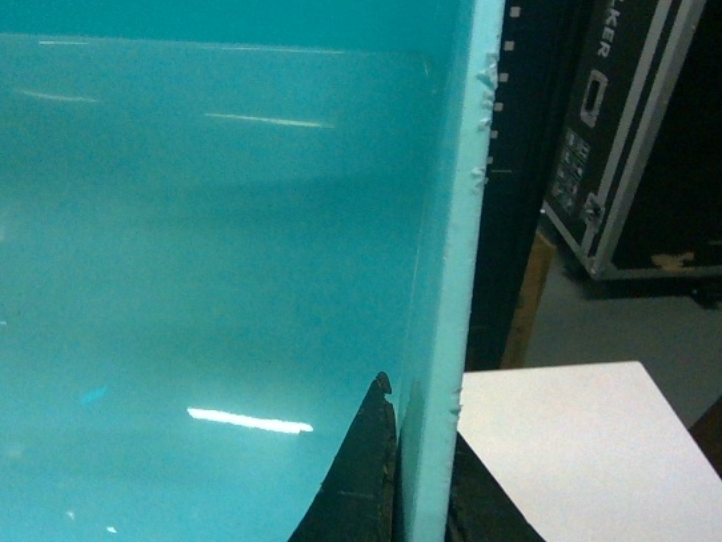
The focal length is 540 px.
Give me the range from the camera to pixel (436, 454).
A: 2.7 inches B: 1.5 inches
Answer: A
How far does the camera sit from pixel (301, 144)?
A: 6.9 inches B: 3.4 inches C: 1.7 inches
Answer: A
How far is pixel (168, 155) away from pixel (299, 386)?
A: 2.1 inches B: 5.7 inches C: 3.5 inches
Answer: C
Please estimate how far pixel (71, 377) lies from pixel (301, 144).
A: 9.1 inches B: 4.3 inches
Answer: B
